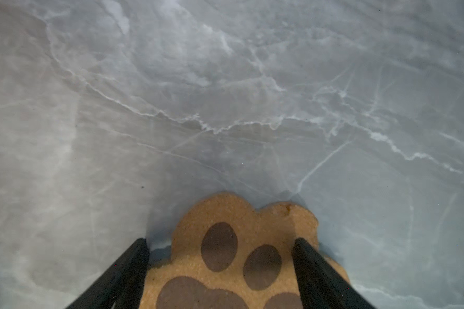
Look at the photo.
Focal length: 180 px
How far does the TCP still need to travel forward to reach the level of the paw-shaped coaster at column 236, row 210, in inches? 0.5 inches
